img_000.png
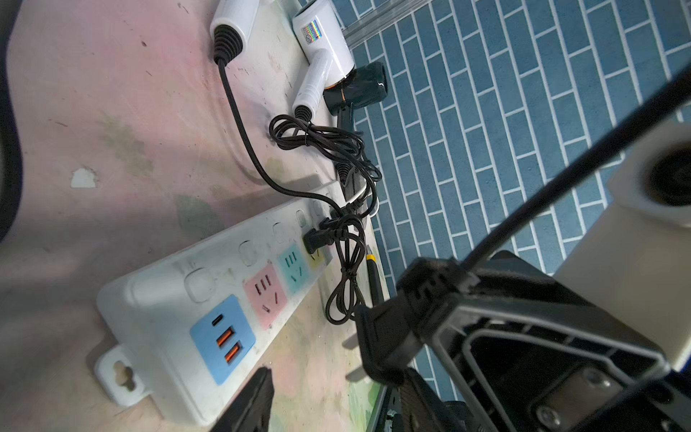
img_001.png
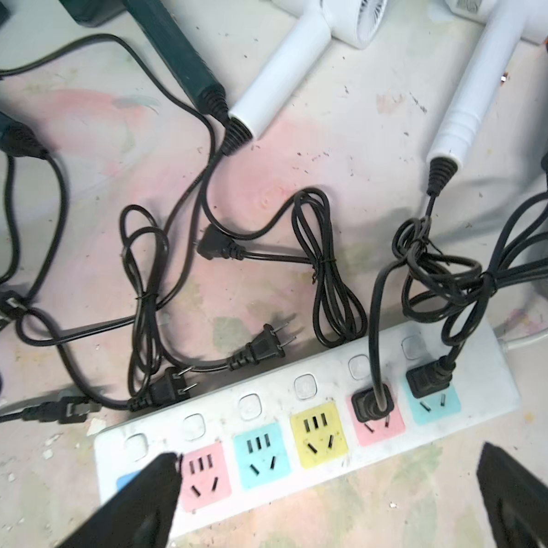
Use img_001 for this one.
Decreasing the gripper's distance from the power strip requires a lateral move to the right.
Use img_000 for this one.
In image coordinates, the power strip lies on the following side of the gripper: left.
